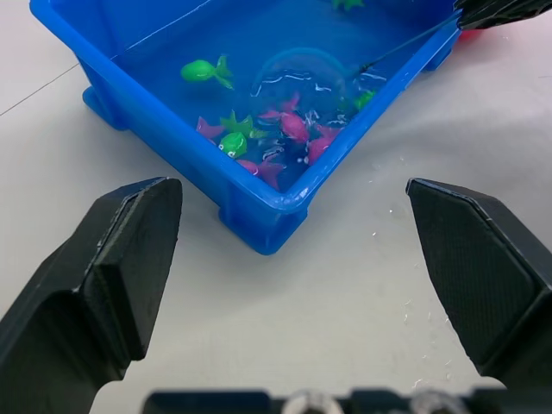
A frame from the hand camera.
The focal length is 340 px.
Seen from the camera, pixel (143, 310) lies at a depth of 0.07 metres.
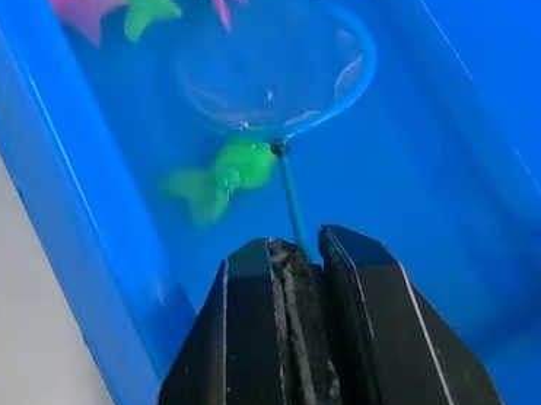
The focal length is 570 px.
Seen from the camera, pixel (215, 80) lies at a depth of 0.18 metres.
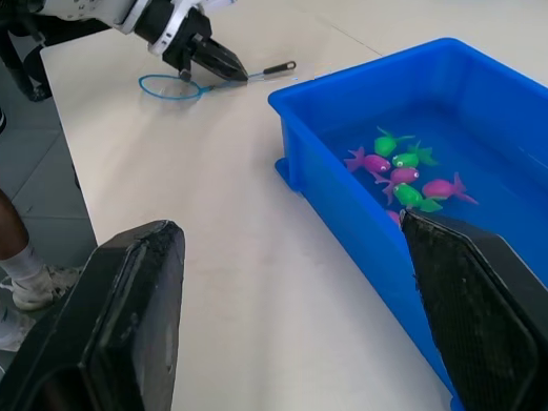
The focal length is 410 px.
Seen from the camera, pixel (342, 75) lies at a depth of 0.34 metres.
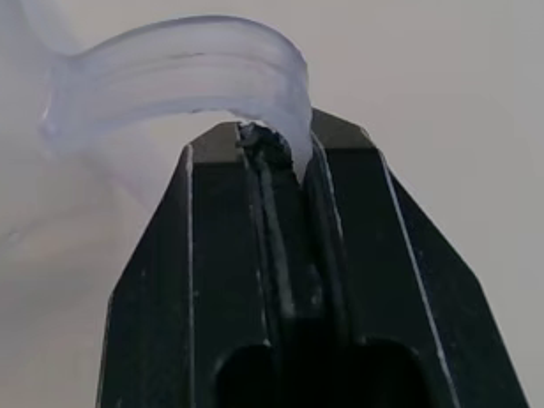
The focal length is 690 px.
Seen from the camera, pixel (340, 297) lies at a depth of 0.06 metres.
